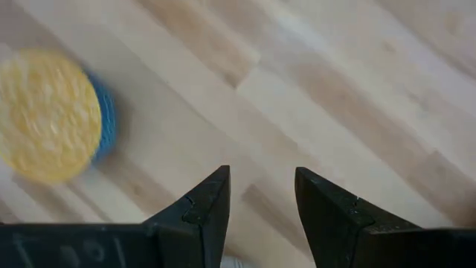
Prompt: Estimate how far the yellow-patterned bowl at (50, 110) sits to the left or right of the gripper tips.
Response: Left by 19.5 centimetres

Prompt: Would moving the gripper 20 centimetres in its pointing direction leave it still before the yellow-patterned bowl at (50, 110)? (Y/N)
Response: N

